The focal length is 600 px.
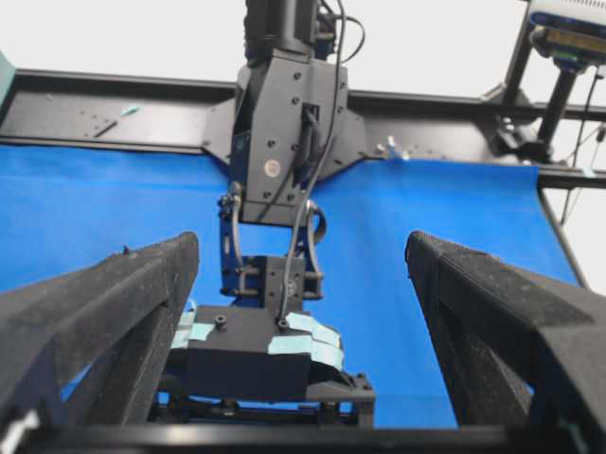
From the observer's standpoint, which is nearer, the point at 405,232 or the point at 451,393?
the point at 451,393

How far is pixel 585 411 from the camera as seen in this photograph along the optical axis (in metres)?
0.080

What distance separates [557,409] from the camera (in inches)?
3.43

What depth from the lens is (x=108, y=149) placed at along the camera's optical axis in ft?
2.338

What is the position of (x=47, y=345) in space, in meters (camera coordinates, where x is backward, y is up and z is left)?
(-0.091, -0.019, 0.037)

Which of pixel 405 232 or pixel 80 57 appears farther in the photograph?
pixel 80 57

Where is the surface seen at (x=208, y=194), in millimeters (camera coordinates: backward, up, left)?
(-675, 32, 94)

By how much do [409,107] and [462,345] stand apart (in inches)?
29.56

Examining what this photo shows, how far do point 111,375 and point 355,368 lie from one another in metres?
0.405

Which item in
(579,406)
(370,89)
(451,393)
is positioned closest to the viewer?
(579,406)

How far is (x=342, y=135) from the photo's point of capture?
2.431 ft

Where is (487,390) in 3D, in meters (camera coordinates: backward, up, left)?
(-0.126, -0.035, -0.041)

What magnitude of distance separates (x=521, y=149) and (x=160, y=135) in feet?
1.535

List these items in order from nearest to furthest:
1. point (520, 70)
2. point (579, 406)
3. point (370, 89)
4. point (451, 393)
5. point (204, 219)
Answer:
point (579, 406)
point (451, 393)
point (204, 219)
point (520, 70)
point (370, 89)

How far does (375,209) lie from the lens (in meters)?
0.675

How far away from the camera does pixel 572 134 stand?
2.724 feet

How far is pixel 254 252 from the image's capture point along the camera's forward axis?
0.613m

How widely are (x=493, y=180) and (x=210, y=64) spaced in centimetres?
47.6

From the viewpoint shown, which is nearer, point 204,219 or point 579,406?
point 579,406

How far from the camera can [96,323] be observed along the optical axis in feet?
0.343

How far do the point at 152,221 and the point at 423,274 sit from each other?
0.523 meters

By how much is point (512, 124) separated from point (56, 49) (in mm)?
701

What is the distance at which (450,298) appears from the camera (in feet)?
0.416
